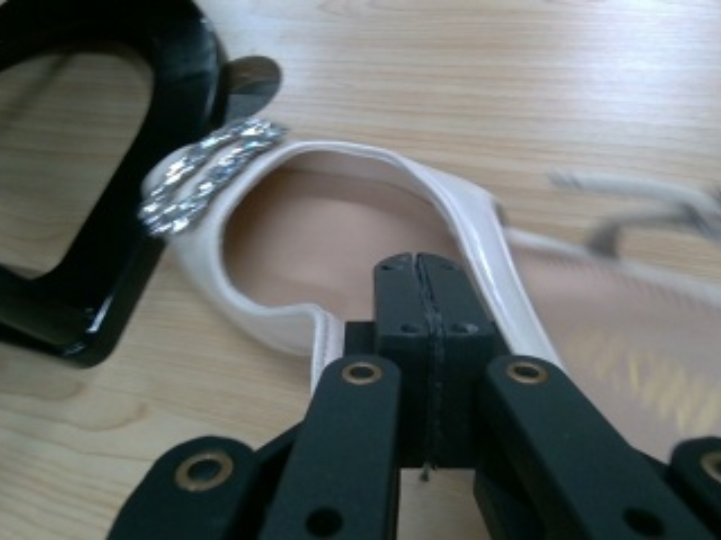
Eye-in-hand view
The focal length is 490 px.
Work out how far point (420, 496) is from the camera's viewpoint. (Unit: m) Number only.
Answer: 0.146
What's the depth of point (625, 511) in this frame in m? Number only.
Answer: 0.046
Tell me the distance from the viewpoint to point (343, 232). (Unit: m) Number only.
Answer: 0.199
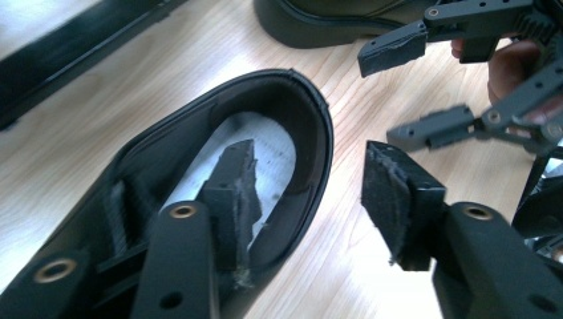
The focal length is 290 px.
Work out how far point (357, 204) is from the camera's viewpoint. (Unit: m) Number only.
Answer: 0.236
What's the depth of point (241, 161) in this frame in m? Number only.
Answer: 0.085
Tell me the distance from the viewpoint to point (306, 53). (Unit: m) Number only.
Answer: 0.261
